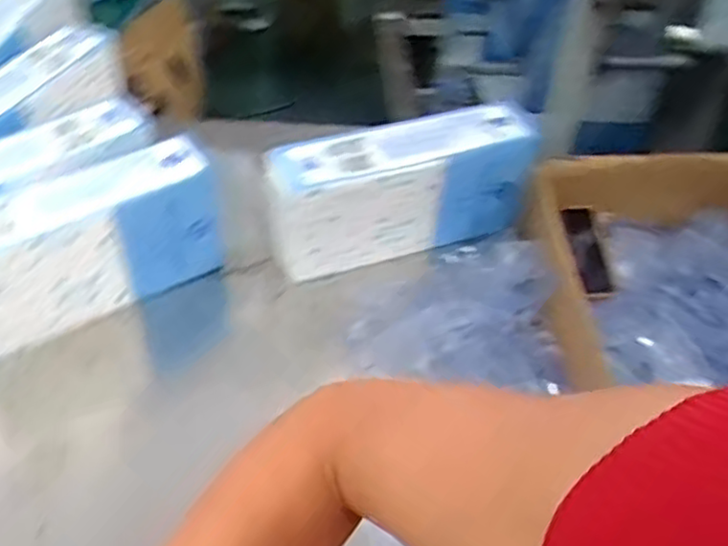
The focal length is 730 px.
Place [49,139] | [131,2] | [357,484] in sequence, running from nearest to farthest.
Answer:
[357,484] → [49,139] → [131,2]

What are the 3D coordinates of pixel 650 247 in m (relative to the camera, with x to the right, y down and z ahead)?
(0.382, -0.034, 0.988)

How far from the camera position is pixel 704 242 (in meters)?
0.981

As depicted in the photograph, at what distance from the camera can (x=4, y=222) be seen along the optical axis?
743 millimetres

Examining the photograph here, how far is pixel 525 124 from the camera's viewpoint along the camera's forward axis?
38.35 inches

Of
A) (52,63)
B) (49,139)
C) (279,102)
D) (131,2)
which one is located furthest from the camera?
(279,102)

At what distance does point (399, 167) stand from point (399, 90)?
5.253 feet

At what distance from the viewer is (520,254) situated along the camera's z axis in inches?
35.72

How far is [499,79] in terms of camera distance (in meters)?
2.441

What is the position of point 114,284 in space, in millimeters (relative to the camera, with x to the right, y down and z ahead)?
(-286, 14, 825)

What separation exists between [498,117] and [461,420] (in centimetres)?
69.8

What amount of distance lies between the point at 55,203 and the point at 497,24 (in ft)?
5.937

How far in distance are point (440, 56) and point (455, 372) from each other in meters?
2.236

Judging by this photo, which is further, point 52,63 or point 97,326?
point 52,63

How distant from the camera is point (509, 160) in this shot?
92.4cm

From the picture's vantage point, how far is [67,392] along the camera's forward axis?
830 mm

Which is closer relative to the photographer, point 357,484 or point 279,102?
point 357,484

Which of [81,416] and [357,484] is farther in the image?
[81,416]

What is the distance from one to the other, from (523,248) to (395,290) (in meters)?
0.173

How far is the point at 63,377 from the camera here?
2.718 ft

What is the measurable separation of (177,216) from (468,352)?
0.368m

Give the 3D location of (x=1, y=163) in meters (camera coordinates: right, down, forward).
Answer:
(-0.407, -0.123, 0.802)

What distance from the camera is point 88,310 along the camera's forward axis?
32.47 inches
